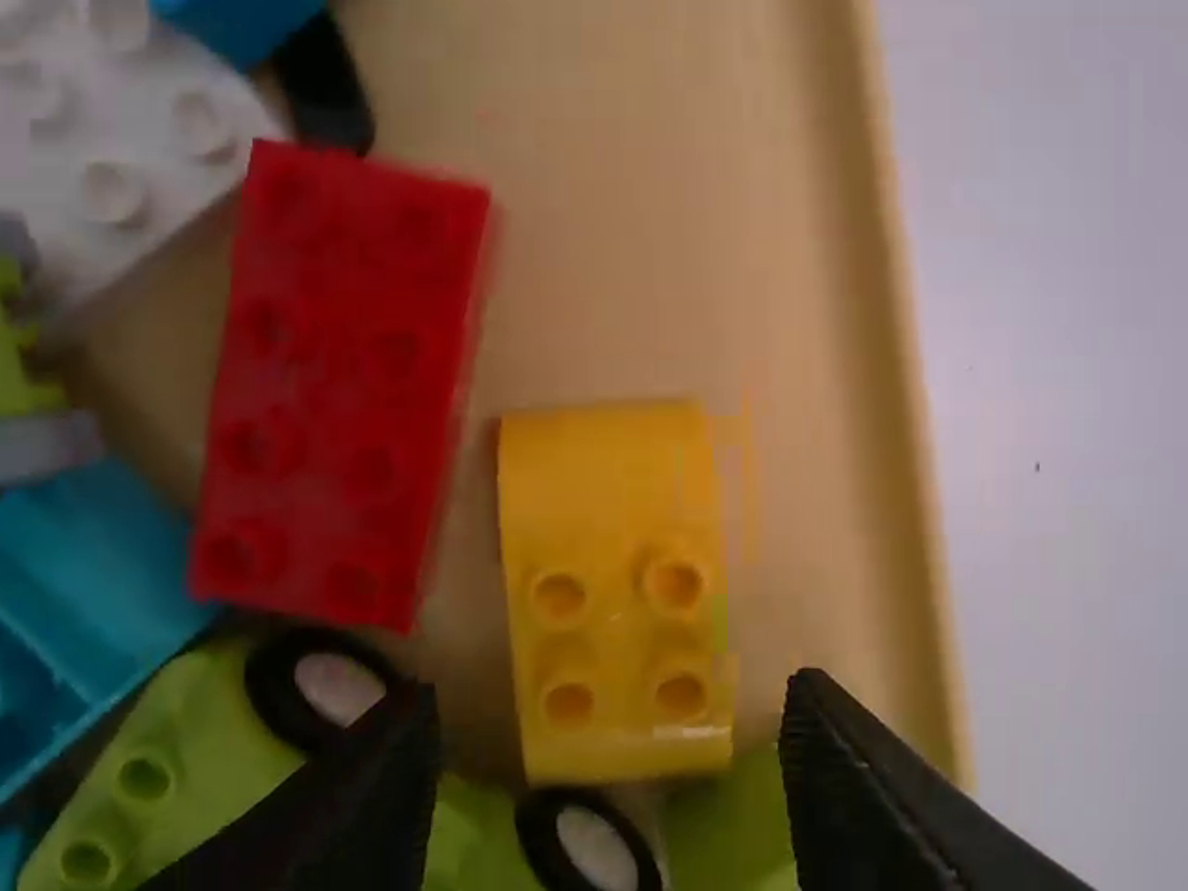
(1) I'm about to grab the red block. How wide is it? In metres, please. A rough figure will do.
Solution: 0.03
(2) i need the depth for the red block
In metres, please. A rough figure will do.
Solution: 0.10
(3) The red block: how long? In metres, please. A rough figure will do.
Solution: 0.06
